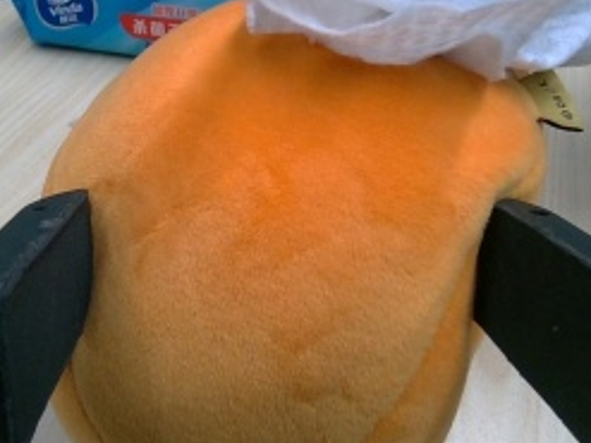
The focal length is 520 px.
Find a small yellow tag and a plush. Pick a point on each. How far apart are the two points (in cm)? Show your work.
Small yellow tag: pixel (541, 85), depth ≈ 10.7 cm
Plush: pixel (295, 171), depth ≈ 8.0 cm
Offset in the image plane ≈ 5.8 cm
Depth offset = 10.7 - 8.0 = 2.7 cm
Distance = √(offset in the image plane² + depth offset²) = √(5.8² + 2.7²) = 6.4 cm
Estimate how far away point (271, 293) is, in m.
0.077
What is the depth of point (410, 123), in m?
0.081
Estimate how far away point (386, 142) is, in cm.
8.0
